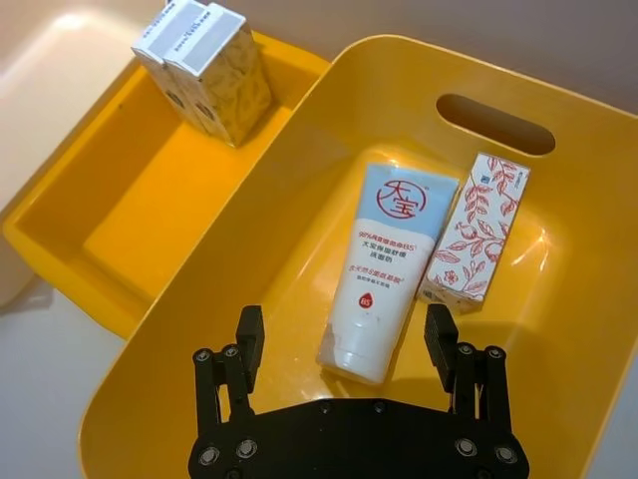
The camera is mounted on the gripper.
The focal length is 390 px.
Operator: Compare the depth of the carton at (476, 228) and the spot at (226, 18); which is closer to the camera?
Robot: I'd say the carton at (476, 228).
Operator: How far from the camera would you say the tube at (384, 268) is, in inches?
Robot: It's 11 in away.
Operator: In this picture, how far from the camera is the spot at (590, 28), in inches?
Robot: Around 7 in.
